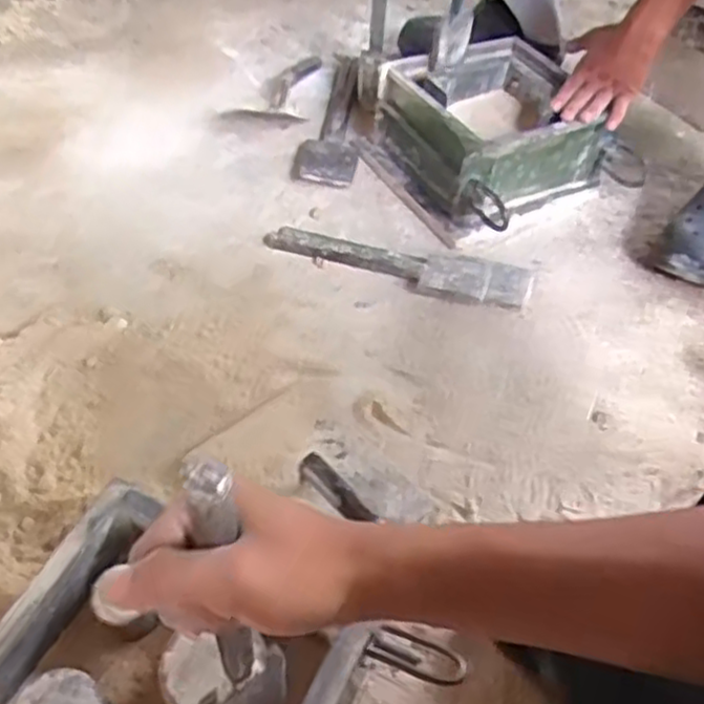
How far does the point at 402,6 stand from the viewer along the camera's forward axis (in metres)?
1.321

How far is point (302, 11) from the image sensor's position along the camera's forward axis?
4.161ft

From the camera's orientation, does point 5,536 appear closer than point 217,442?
Yes

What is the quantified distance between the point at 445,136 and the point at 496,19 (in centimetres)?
27.3

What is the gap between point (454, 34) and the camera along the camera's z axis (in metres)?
0.958

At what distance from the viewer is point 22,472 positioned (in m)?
0.728

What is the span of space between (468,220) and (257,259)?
26.7 cm

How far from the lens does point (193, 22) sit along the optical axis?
1.307 metres

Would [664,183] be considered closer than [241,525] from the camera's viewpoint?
No

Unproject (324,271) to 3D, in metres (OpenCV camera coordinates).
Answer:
(-0.033, -0.099, 0.935)

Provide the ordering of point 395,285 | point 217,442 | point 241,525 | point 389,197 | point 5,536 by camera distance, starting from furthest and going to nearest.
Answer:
point 389,197 → point 395,285 → point 217,442 → point 5,536 → point 241,525

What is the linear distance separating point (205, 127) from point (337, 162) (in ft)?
0.719

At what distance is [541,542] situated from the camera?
343mm

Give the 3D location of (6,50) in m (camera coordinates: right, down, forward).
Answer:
(-0.542, -0.473, 1.198)

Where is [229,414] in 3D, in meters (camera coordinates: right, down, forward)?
(-0.129, 0.066, 0.804)

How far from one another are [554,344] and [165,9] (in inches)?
37.06

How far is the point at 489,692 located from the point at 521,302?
445 mm

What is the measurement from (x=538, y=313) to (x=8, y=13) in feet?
3.396

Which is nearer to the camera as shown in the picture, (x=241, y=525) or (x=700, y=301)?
(x=241, y=525)

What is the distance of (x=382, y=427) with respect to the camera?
2.622ft

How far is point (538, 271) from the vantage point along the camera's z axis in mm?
938

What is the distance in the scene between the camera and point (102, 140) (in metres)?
1.077

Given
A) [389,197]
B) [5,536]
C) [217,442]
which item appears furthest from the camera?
[389,197]
